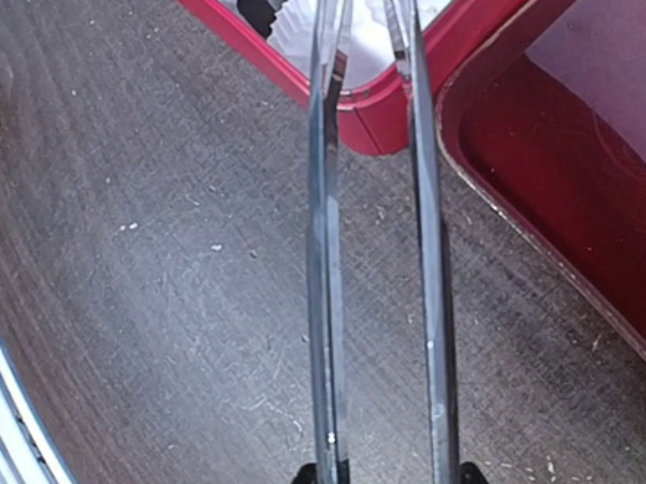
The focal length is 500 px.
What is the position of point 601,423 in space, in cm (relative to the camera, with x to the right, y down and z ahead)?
(10.8, 7.4, 16.6)

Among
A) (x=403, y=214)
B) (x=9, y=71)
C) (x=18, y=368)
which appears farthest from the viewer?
(x=9, y=71)

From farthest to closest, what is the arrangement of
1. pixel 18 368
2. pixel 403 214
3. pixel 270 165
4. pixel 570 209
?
1. pixel 18 368
2. pixel 270 165
3. pixel 403 214
4. pixel 570 209

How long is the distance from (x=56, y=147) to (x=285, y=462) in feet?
0.711

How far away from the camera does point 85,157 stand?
25.7 centimetres

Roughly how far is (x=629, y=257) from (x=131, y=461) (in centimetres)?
24.8

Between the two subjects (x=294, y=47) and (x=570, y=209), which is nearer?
(x=570, y=209)

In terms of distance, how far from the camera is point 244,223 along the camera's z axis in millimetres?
222

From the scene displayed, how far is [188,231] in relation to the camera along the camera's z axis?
0.230m

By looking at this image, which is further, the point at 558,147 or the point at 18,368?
the point at 18,368

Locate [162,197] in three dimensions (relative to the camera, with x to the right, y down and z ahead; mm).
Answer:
(-80, -21, 237)

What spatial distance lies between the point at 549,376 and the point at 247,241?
0.139 meters

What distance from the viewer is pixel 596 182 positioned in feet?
0.579

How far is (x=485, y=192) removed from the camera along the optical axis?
17.3 centimetres

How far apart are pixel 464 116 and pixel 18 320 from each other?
26.9 cm

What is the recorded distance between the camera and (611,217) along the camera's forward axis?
0.173 meters

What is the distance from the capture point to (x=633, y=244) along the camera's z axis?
0.169m

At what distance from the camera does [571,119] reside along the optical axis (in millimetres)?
182

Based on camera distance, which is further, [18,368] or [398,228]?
[18,368]

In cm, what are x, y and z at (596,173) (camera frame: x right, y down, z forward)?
(10.9, -2.7, 17.7)

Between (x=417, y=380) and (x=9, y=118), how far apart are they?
11.88 inches

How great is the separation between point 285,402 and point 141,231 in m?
0.109

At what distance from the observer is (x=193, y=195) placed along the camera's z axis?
0.761 feet
